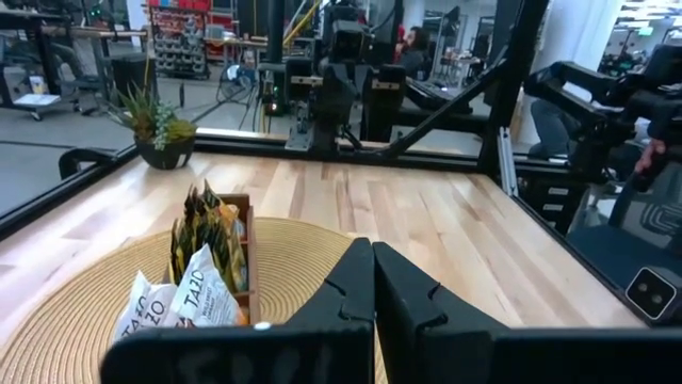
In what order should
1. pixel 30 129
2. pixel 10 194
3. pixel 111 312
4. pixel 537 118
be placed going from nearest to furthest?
pixel 111 312
pixel 537 118
pixel 10 194
pixel 30 129

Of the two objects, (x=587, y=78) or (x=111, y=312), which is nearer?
(x=111, y=312)

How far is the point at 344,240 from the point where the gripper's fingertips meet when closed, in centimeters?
35.5

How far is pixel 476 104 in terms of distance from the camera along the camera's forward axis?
0.76 metres

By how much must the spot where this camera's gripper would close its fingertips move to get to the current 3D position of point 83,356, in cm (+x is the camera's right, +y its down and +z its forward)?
(-21.9, 11.0, 16.4)

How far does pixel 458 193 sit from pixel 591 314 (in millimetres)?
310

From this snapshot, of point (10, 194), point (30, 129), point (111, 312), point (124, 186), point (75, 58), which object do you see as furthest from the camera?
point (75, 58)

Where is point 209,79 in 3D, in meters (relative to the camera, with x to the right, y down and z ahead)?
(-1.773, -1.527, 4.524)

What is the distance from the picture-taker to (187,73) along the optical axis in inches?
172.01

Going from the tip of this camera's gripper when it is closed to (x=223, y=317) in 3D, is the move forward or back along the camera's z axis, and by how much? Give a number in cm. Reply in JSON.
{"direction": "forward", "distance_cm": 13.0}

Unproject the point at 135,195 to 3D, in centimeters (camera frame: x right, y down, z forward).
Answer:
(-31.8, 0.0, 52.3)

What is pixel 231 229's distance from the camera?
327mm

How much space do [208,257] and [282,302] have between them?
11.9 cm

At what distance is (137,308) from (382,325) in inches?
8.04

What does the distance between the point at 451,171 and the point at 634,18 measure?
3.48 metres

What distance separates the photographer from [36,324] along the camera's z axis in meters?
0.29

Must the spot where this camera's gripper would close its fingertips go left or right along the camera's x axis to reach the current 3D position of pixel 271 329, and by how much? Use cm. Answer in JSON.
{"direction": "left", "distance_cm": 1.8}

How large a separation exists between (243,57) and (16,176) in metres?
2.82

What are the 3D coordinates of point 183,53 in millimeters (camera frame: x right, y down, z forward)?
(-2004, -1770, 4285)

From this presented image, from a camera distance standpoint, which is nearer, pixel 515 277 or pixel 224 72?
pixel 515 277

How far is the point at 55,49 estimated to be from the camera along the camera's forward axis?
3.79 meters

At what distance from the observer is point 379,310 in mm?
87

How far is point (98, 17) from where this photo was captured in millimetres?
3873

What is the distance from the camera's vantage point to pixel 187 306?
0.21 meters

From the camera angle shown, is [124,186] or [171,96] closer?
[124,186]

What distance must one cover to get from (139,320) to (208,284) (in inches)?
1.82

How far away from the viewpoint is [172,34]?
4.18 metres
